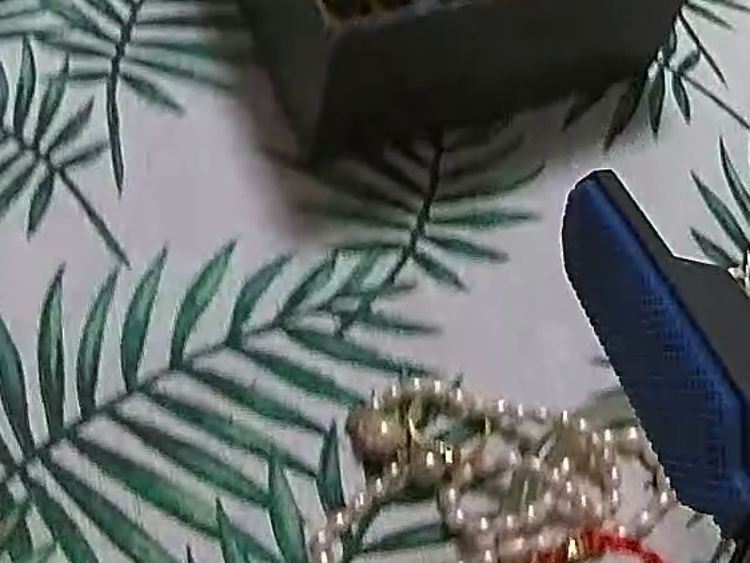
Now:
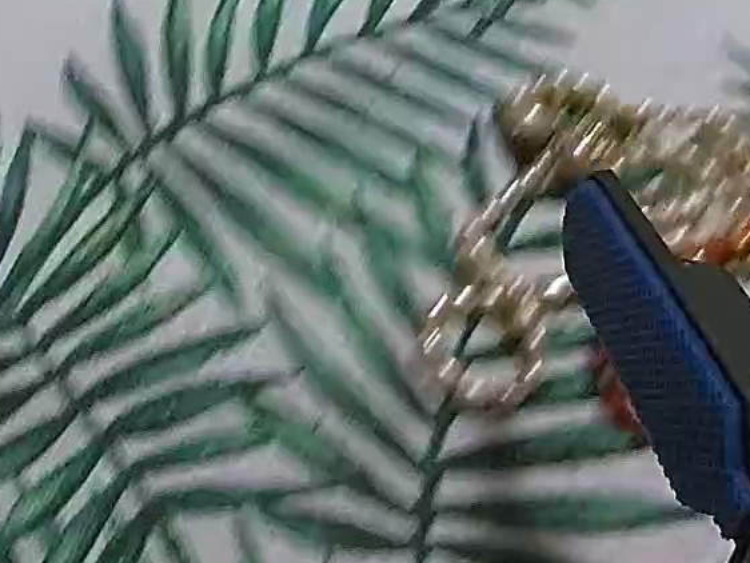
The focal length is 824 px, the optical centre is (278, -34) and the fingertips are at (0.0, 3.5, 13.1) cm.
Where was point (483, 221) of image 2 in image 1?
[335, 528]
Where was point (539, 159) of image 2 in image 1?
[387, 471]
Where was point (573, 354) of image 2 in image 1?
out of view
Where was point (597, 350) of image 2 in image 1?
out of view
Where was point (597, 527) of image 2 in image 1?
out of view
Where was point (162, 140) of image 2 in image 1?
[40, 454]
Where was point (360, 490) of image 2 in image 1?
out of view
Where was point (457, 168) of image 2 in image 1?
[313, 476]
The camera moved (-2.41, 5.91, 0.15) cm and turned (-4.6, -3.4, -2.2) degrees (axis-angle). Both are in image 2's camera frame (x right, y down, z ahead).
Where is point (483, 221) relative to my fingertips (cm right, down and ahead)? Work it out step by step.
Same point in image 1: (335, 528)
Lens distortion: too large to triangulate
Depth by eye ≈ 15.5 cm
Right of the camera ≈ 4.1 cm
Down from the camera ≈ 5.1 cm
From the fingertips = (right, down, depth) - fingertips = (4.1, 5.1, 15.5) - (0.0, 3.5, 13.1) = (4.1, 1.6, 2.4) cm
Would closing now pinch that exact spot? no
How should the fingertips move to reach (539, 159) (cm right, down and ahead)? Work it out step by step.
Same point in image 1: (387, 471)
Lens distortion: too large to triangulate
Depth by eye ≈ 16.5 cm
Right of the camera ≈ 5.5 cm
Down from the camera ≈ 4.1 cm
From the fingertips = (right, down, depth) - fingertips = (5.5, 4.1, 16.5) - (0.0, 3.5, 13.1) = (5.5, 0.6, 3.4) cm
Would closing now pinch that exact spot? no
